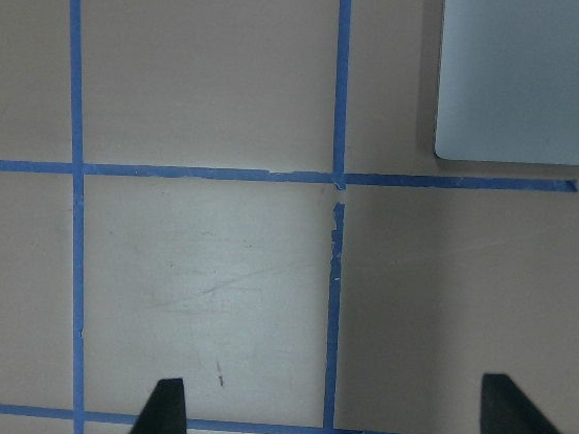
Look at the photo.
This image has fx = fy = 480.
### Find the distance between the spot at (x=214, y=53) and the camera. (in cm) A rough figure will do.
About 43 cm

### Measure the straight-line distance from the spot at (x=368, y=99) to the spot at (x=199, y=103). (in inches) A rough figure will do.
About 6 in

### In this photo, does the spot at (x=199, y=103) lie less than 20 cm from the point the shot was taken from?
Nope

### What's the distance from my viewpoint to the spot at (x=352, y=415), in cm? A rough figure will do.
About 46 cm

